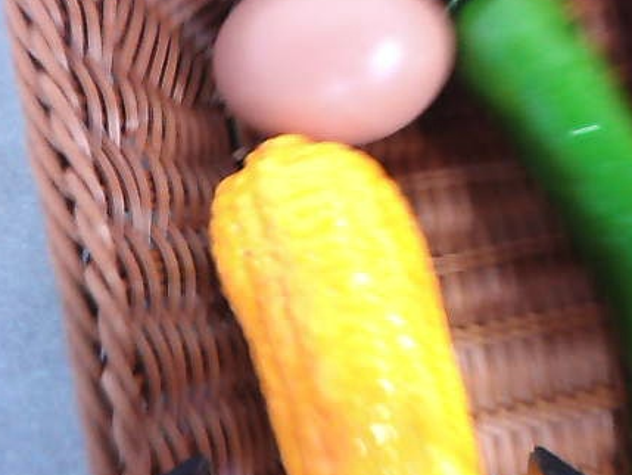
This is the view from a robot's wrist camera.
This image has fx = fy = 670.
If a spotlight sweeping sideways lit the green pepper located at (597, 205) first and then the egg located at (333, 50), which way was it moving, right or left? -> left
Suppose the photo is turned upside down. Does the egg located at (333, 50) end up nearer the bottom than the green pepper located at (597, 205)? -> yes
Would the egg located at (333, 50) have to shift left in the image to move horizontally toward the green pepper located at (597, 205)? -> no
